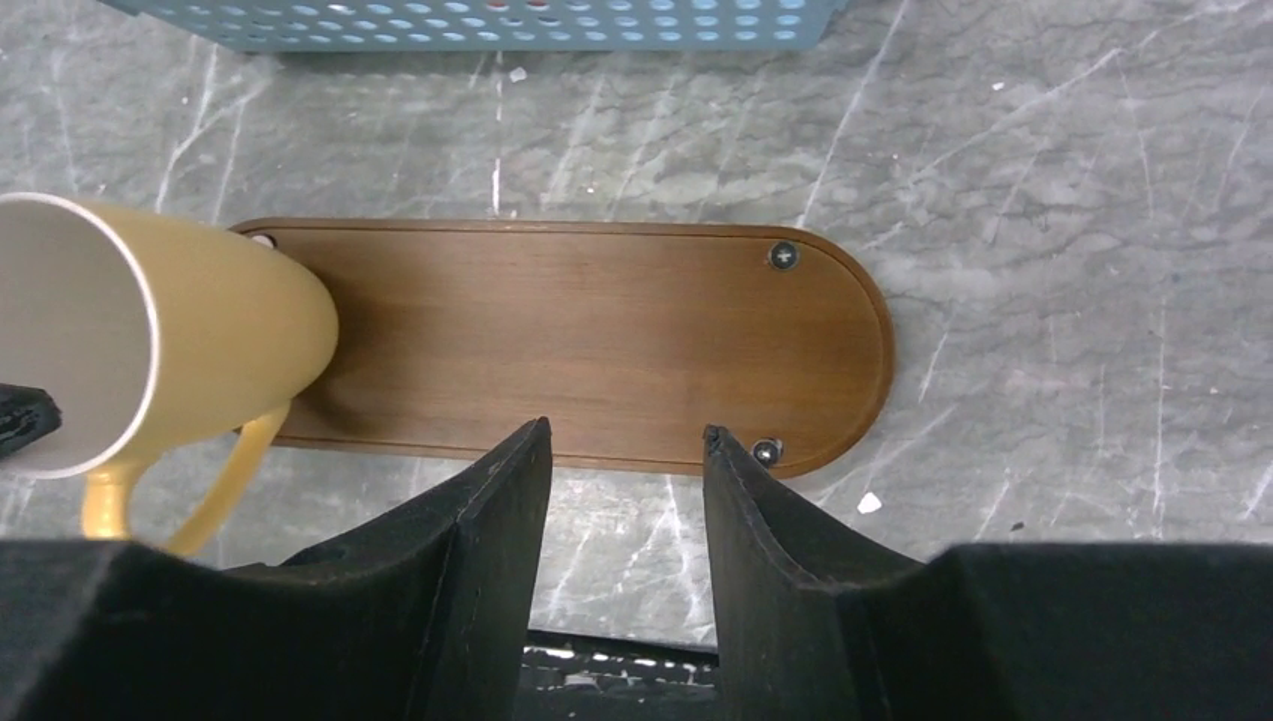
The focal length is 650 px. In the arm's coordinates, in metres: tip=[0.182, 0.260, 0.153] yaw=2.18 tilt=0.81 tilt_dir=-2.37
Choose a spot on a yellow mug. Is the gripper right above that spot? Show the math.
Yellow mug: at (170, 323)
Spot straight below the gripper: (683, 383)
Offset right in the image ≈ -0.135 m
Offset up in the image ≈ 0.026 m
Image right, in the arm's axes = (cos(yaw), sin(yaw)) = (cos(2.18), sin(2.18)) = (-0.572, 0.820)
Image up, in the arm's axes = (-sin(yaw), cos(yaw)) = (-0.820, -0.572)
Move = offset right × image right + offset up × image up = -0.135 × (-0.572, 0.820) + 0.026 × (-0.820, -0.572) = (0.056, -0.126) m
New position = tip + move = (0.182, 0.260) + (0.056, -0.126) = (0.238, 0.134) m
Distance to move = √(0.056² + (-0.126)²) = 0.138 m
Lined up (within 0.02 m)? 0.138 ≥ 0.02, so no
